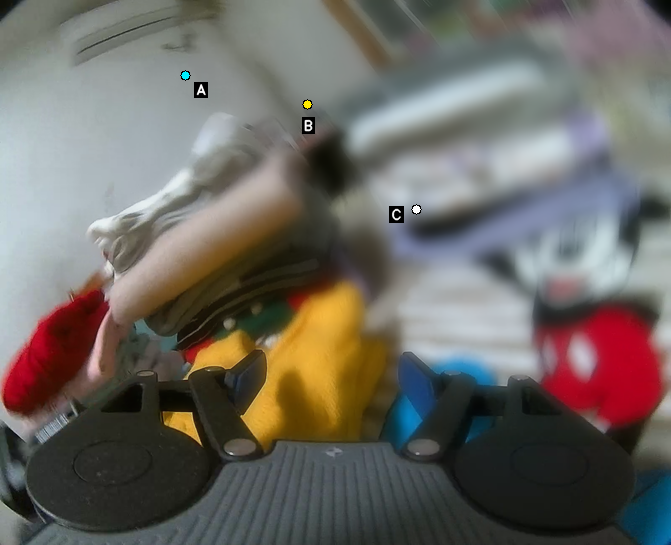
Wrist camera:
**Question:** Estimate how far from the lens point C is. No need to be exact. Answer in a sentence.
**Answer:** Seen from the camera, point C lies at a depth of 295 mm.

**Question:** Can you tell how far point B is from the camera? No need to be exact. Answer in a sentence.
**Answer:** The camera's distance to point B comes out to 1858 mm.

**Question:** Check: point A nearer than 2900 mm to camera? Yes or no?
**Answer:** yes

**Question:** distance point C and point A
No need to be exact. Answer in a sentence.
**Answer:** Measured in 3D, the distance from point C to point A is 1979 mm.

